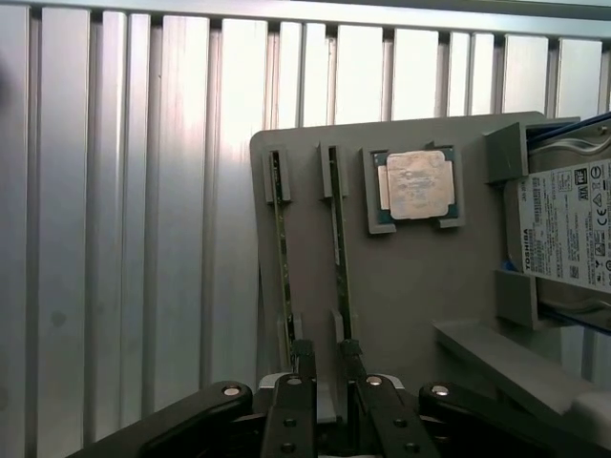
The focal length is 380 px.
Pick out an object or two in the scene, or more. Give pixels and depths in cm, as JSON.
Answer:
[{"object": "CPU", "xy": [415, 183], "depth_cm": 24.2}, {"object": "grey parts tray", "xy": [410, 277], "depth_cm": 25.7}, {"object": "ram", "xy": [338, 239], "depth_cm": 23.9}, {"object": "hard drive", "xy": [567, 229], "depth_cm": 19.6}]

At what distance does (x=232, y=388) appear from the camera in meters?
0.101

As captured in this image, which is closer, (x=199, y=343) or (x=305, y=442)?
(x=305, y=442)

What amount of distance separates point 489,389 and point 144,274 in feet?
0.833

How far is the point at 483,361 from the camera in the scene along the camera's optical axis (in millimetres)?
199

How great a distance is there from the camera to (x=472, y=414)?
3.55 inches

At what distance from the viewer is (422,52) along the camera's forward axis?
0.262m

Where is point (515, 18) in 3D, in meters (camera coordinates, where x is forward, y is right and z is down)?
(0.264, 0.150, -0.153)

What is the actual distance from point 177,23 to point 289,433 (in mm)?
269

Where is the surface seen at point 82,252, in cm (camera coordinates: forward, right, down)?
(25.5, -15.2, 1.3)

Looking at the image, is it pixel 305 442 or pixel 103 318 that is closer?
pixel 305 442

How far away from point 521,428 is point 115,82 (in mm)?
286

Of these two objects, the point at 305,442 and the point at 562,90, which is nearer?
the point at 305,442

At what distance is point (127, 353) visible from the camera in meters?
0.259

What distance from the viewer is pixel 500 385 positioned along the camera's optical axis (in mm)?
185

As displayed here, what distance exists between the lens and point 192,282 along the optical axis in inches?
10.19

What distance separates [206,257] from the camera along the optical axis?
259 mm

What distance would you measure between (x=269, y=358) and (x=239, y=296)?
4.8cm
